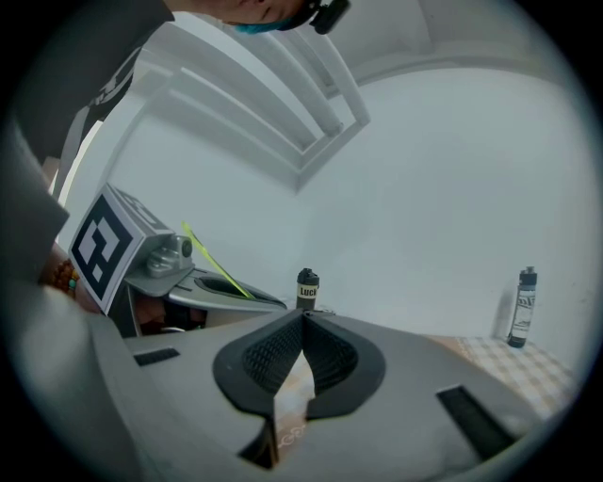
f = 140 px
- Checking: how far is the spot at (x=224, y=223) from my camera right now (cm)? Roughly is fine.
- Looks like 62 cm.
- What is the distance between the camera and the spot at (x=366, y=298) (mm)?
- I'd estimate 570 mm.
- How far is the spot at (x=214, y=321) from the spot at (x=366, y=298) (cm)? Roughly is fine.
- Looks like 63 cm.
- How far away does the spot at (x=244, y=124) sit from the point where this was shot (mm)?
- Roughly 660 mm from the viewpoint.
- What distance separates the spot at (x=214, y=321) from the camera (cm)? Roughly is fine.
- Close to 9 cm.
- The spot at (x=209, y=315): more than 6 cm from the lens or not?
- yes
